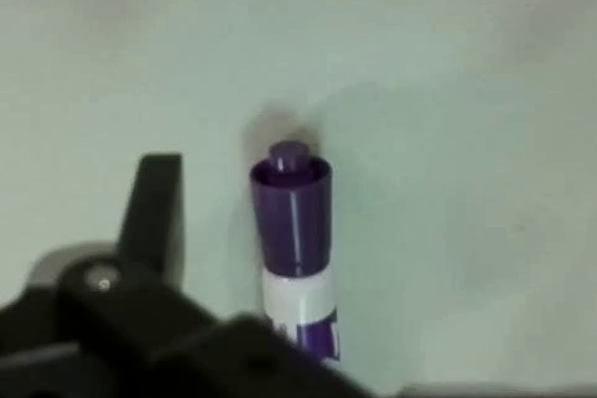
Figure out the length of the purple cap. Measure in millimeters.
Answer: Approx. 30mm
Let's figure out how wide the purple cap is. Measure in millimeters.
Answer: Approx. 17mm
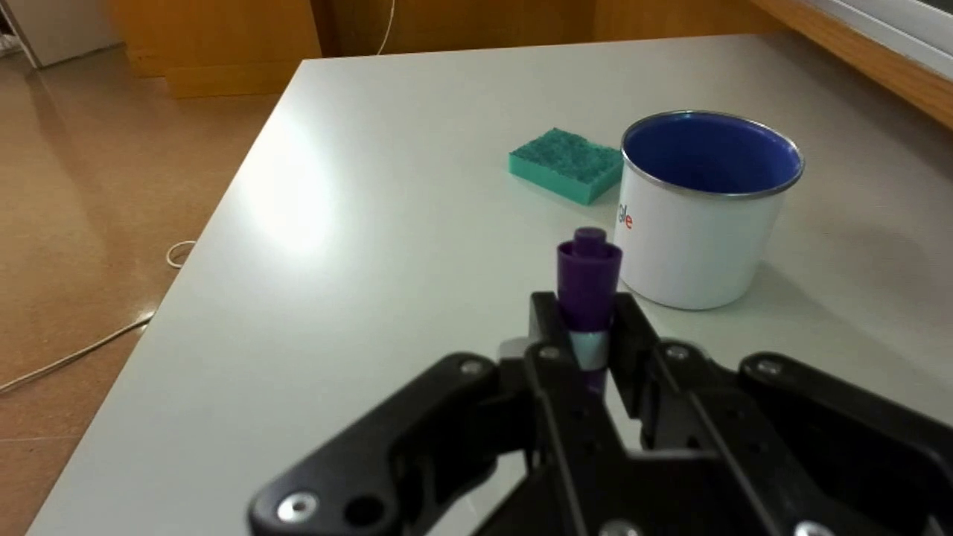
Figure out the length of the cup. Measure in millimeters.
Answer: Approx. 130mm
